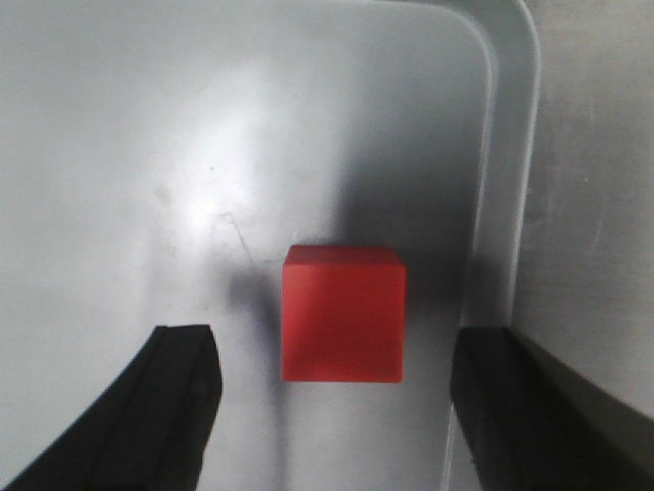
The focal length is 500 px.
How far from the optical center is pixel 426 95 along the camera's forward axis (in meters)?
0.16

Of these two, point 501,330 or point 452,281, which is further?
point 452,281

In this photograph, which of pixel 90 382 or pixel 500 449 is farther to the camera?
pixel 90 382

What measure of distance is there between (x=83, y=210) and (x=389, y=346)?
0.363 ft

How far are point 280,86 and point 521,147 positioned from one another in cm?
7.9

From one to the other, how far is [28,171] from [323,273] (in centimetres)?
10.8

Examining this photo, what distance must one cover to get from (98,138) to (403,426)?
0.463 feet

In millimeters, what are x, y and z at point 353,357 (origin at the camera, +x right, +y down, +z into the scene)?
(7, 36, 139)

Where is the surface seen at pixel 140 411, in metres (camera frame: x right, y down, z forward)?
(-0.032, 0.031, 0.087)

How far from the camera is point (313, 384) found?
17.5 cm

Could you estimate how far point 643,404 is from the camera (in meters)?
0.18

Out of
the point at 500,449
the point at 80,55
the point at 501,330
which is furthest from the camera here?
the point at 80,55

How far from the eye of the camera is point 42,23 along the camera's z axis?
0.16m

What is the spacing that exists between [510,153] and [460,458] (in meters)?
0.11

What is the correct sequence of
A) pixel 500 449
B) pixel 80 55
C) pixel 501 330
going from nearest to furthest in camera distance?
pixel 500 449 → pixel 501 330 → pixel 80 55

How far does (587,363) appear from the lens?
177mm

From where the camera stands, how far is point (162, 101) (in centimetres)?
16.5

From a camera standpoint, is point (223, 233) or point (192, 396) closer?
point (192, 396)

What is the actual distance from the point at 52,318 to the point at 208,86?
96 millimetres

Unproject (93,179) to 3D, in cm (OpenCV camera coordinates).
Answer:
(-7.7, -1.6, 16.9)

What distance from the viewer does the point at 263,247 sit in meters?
0.17

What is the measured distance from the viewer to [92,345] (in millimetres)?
176

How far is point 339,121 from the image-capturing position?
6.53 inches
